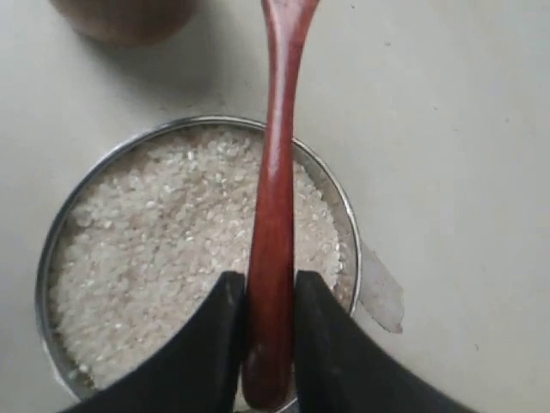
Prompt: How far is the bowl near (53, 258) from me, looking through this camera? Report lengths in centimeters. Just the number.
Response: 15.9

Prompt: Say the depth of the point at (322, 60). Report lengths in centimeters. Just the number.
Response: 26.3

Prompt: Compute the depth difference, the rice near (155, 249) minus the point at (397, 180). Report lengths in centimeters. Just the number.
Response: -11.0

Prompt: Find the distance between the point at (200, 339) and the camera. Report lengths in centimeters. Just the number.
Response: 8.1

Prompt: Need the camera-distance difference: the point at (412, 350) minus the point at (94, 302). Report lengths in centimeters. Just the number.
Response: 13.6

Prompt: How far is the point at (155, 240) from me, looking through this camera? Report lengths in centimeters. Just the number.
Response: 17.9

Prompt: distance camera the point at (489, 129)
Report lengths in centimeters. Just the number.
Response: 31.7

